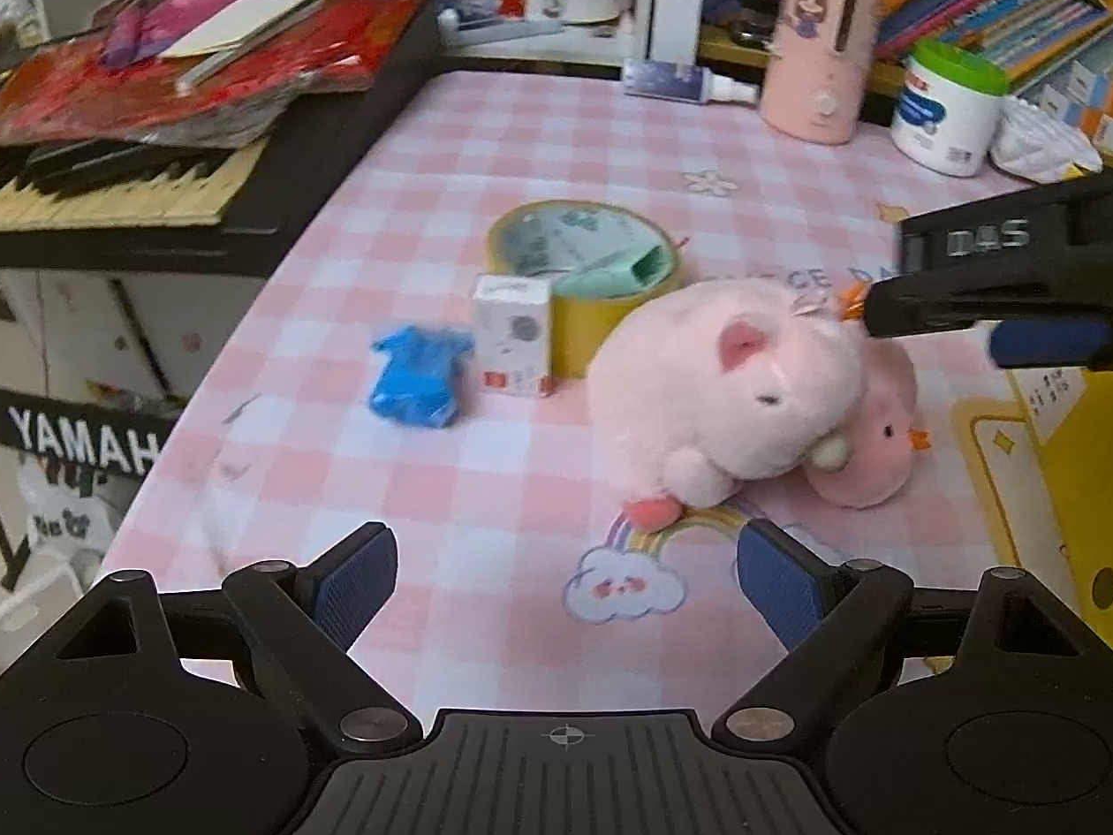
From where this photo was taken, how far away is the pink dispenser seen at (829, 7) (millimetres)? Depth: 418 millimetres.
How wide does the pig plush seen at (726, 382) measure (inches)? It measures about 2.5 inches.
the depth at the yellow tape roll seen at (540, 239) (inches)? The camera is 12.9 inches from the yellow tape roll seen at (540, 239).
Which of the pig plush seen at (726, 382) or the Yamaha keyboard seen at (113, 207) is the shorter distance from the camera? The closer one is the pig plush.
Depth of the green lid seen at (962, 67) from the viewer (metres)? Roughly 0.427 metres.
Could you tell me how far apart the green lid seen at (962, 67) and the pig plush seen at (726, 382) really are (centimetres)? They're about 44.4 centimetres apart.
